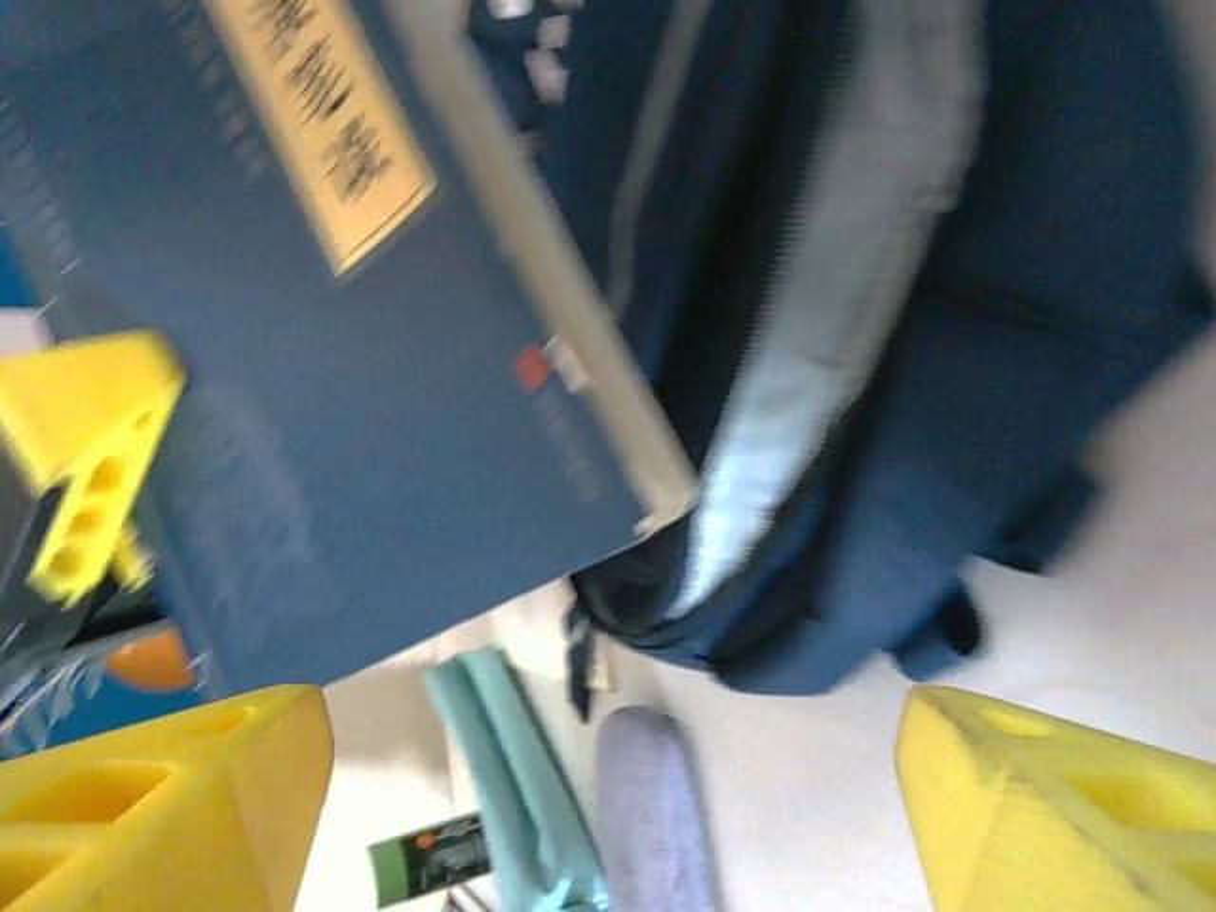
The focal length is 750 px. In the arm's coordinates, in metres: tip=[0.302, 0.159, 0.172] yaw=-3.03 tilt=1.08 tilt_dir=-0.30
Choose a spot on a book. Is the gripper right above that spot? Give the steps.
Book: pixel (420, 432)
Going straight down, the gripper lands at: (1210, 564)
Error right in the image: about -0.075 m
Error up in the image: about 0.032 m
Image right, in the arm's axes = (cos(yaw), sin(yaw)) = (cos(-3.03), sin(-3.03)) = (-0.994, -0.111)
Image up, in the arm's axes = (-sin(yaw), cos(yaw)) = (0.111, -0.994)
Move = error right * image right + error up * image up = -0.075 * (-0.994, -0.111) + 0.032 * (0.111, -0.994) = (0.078, -0.023) m
New position = tip + move = (0.302, 0.159) + (0.078, -0.023) = (0.380, 0.136) m
Distance to move = sqrt(0.078^2 + (-0.023)^2) = 0.081 m
Lined up (within 0.02 m)? 0.081 >= 0.02, so no
